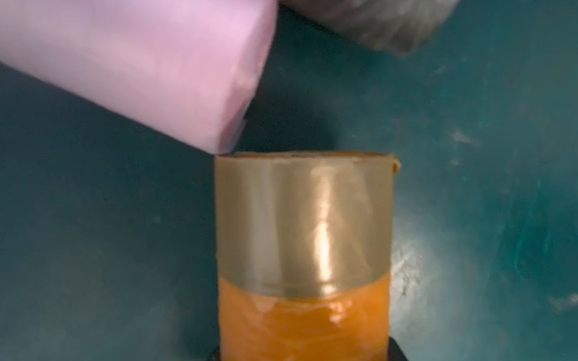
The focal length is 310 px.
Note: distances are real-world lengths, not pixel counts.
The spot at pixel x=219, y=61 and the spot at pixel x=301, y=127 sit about 4.2 centimeters from each other.
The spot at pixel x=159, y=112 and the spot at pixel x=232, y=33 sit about 2.4 centimeters from each other.
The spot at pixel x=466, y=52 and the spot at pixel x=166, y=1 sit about 9.4 centimeters from each other.
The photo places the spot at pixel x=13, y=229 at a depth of 10.3 centimeters.
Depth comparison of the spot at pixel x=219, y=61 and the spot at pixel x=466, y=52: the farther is the spot at pixel x=466, y=52.
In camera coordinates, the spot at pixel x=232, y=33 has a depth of 6.6 centimeters.
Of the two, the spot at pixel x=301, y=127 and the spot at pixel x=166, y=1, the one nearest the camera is the spot at pixel x=166, y=1.
